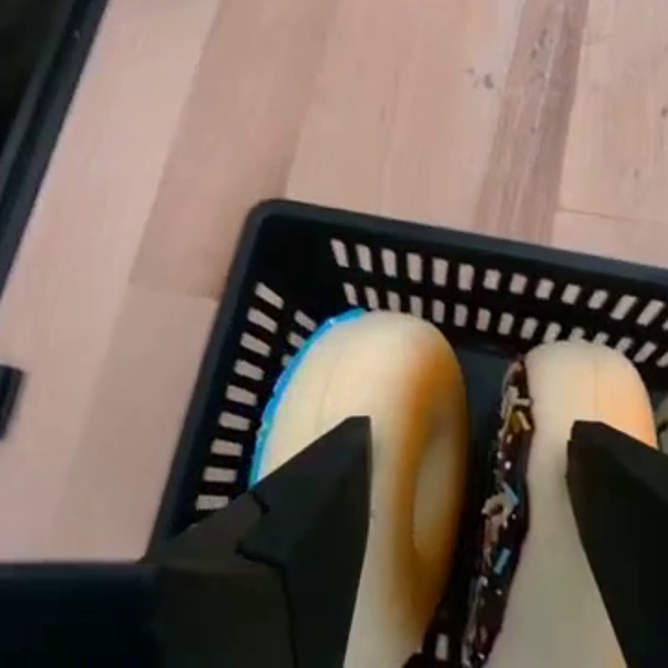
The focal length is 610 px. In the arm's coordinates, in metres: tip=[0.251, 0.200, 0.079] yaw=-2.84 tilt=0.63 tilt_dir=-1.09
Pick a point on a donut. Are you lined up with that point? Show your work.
Donut: at (375, 368)
Spot straight below the gripper: (473, 454)
Offset right in the picture ≈ -0.018 m
Offset up in the picture ≈ 0.015 m
Picture right, in the arm's axes = (cos(yaw), sin(yaw)) = (cos(-2.84), sin(-2.84)) = (-0.955, -0.297)
Picture up, in the arm's axes = (-sin(yaw), cos(yaw)) = (0.297, -0.955)
Move = offset right × picture right + offset up × picture up = -0.018 × (-0.955, -0.297) + 0.015 × (0.297, -0.955) = (0.022, -0.009) m
New position = tip + move = (0.251, 0.200) + (0.022, -0.009) = (0.273, 0.191) m
Distance to move = √(0.022² + (-0.009)²) = 0.024 m
Lined up (within 0.02 m)? 0.024 ≥ 0.02, so no
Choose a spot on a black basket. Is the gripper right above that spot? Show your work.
Black basket: at (511, 295)
Spot straight below the gripper: (473, 454)
Offset right in the picture ≈ 0.011 m
Offset up in the picture ≈ 0.043 m
Picture right, in the arm's axes = (cos(yaw), sin(yaw)) = (cos(-2.84), sin(-2.84)) = (-0.955, -0.297)
Picture up, in the arm's axes = (-sin(yaw), cos(yaw)) = (0.297, -0.955)
Move = offset right × picture right + offset up × picture up = 0.011 × (-0.955, -0.297) + 0.043 × (0.297, -0.955) = (0.002, -0.044) m
New position = tip + move = (0.251, 0.200) + (0.002, -0.044) = (0.253, 0.156) m
Distance to move = √(0.002² + (-0.044)²) = 0.044 m
Lined up (within 0.02 m)? 0.044 ≥ 0.02, so no
